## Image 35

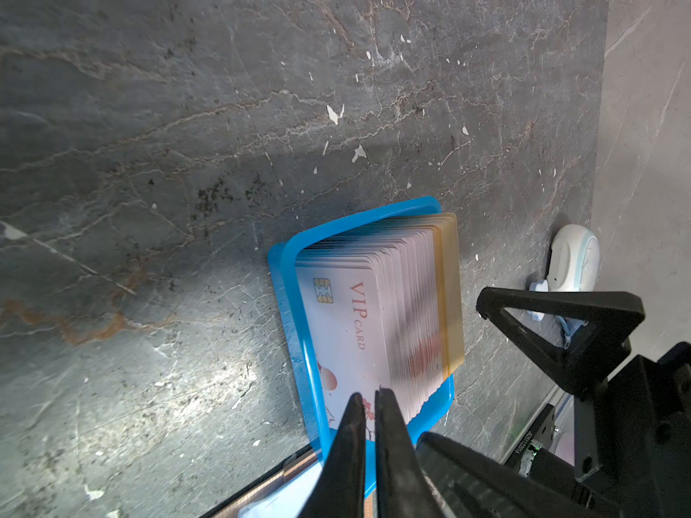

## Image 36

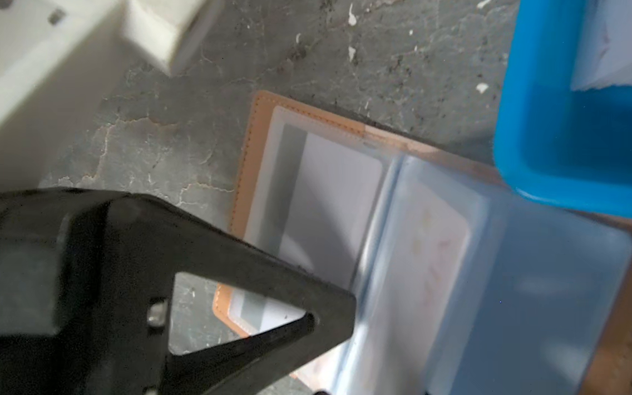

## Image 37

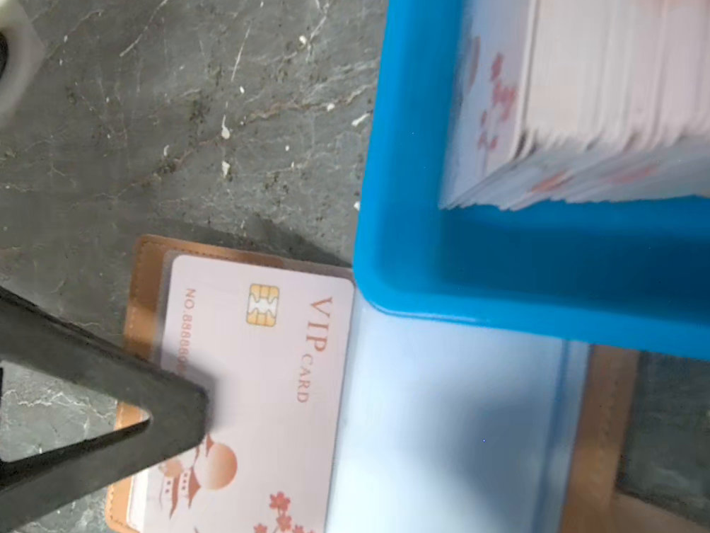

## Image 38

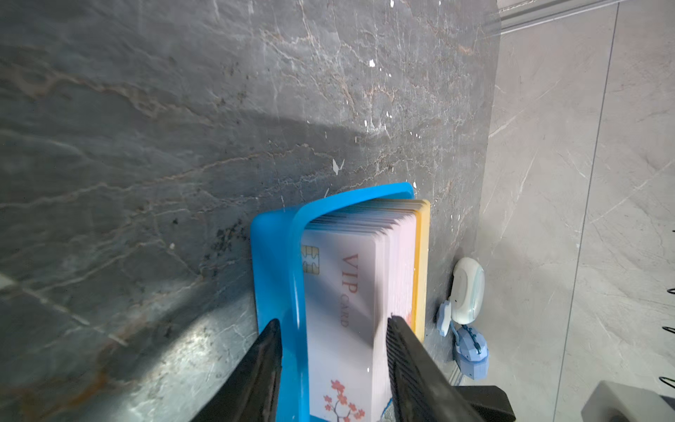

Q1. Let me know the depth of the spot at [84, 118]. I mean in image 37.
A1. About 0.207 m.

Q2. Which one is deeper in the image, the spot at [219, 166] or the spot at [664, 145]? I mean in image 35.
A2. The spot at [664, 145].

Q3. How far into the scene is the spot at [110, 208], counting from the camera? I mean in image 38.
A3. About 0.070 m.

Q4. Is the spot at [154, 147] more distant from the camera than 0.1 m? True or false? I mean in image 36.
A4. True.

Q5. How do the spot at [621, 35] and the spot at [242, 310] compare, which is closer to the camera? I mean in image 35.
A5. The spot at [242, 310].

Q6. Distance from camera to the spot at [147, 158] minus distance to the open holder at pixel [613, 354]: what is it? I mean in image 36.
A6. About 0.155 m.

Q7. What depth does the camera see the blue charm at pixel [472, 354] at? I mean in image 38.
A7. About 0.436 m.

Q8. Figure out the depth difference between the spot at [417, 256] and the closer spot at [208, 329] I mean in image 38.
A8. About 0.023 m.

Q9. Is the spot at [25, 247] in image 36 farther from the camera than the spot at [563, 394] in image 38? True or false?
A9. False.

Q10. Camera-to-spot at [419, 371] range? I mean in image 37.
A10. About 0.137 m.

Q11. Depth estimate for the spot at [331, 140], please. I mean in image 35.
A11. About 0.153 m.

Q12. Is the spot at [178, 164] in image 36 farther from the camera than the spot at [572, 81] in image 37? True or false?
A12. True.

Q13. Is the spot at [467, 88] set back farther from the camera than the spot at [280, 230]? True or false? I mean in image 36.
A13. False.

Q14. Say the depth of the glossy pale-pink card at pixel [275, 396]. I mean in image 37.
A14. About 0.142 m.

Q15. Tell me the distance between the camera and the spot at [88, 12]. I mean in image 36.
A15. About 0.097 m.

